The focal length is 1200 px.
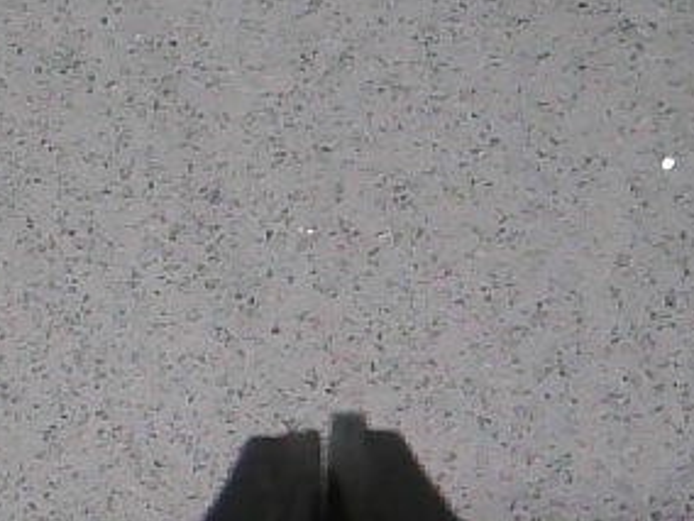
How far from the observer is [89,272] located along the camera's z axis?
383 millimetres

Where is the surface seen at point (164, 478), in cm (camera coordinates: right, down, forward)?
(-5.2, 6.3, 34.5)

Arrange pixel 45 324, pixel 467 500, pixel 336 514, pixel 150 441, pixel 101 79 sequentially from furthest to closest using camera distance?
1. pixel 101 79
2. pixel 45 324
3. pixel 150 441
4. pixel 467 500
5. pixel 336 514

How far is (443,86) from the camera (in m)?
0.399

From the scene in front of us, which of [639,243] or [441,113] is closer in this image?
[639,243]

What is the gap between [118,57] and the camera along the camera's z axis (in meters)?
0.425

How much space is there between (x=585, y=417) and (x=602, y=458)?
0.042 ft

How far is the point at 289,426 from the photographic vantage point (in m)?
0.346

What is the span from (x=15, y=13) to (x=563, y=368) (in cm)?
24.3

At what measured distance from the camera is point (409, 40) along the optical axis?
0.410 m

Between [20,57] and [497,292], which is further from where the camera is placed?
[20,57]

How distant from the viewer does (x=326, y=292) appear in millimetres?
367

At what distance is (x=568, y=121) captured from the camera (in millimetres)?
385

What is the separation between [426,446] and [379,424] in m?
0.020

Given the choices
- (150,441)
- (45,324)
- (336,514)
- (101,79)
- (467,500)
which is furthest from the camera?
(101,79)

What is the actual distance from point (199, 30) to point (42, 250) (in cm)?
9.9

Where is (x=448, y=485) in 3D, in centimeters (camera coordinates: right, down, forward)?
(2.8, 6.2, 33.2)

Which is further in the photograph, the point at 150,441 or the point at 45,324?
the point at 45,324

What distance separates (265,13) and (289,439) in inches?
12.79

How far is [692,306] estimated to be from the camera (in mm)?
348

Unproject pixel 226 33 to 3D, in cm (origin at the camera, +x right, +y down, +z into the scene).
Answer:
(-4.3, -8.1, 42.3)

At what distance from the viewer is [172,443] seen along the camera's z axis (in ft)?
1.148

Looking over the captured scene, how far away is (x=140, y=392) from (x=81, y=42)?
0.467ft
